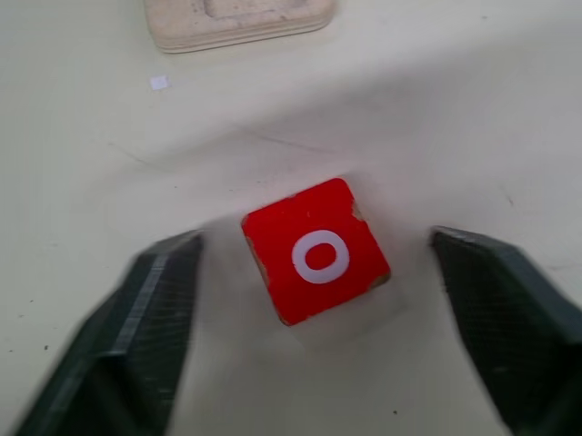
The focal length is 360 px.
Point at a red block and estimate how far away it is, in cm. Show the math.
Location: (316, 250)
Edges: (292, 196), (339, 303)
Size in pixels = √((339 - 292)² + (303 - 196)²) = 117 px
True size ≈ 3.2 cm
Distance = focal length · true size / size in pixels = 360 · 3.2 / 117 = 9.8 cm
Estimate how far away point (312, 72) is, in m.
0.12
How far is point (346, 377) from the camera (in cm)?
9.3
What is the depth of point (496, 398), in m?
0.07
